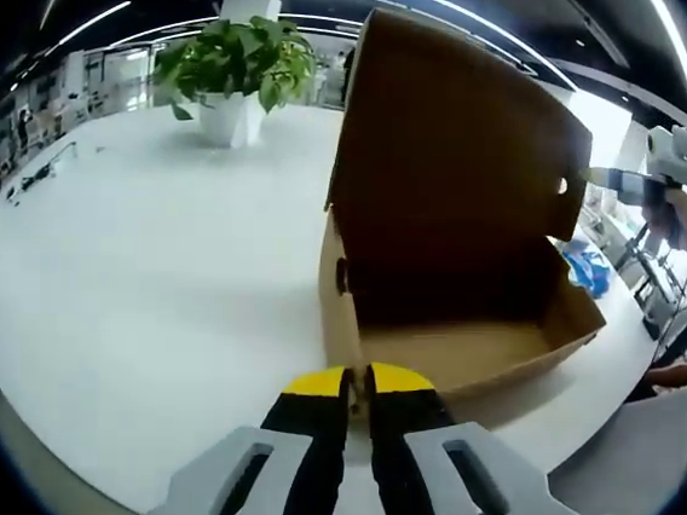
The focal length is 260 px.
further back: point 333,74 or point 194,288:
Point 333,74
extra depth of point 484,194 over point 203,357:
3.7 cm
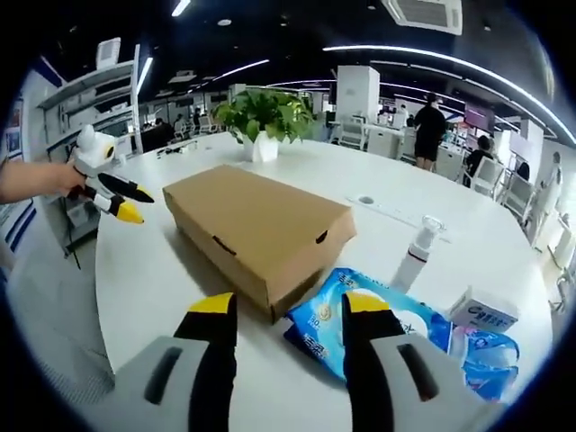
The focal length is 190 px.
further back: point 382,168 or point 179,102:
Point 179,102
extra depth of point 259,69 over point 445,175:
277.6 cm
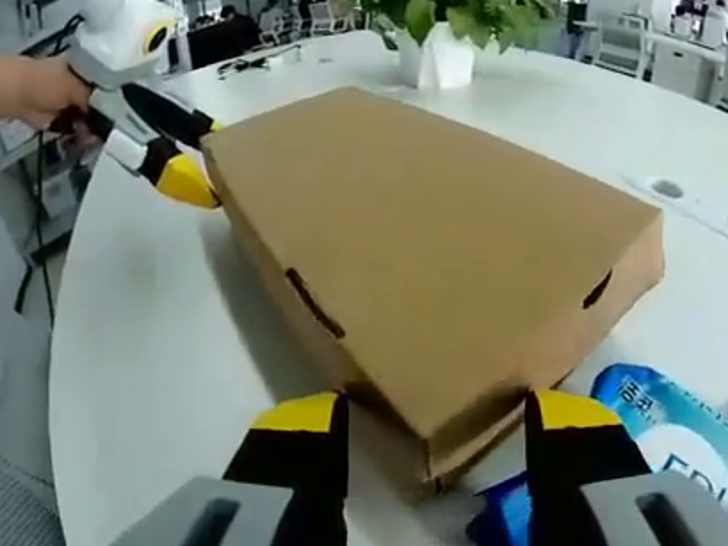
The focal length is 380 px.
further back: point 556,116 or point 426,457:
Point 556,116
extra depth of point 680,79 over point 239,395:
149.4 cm
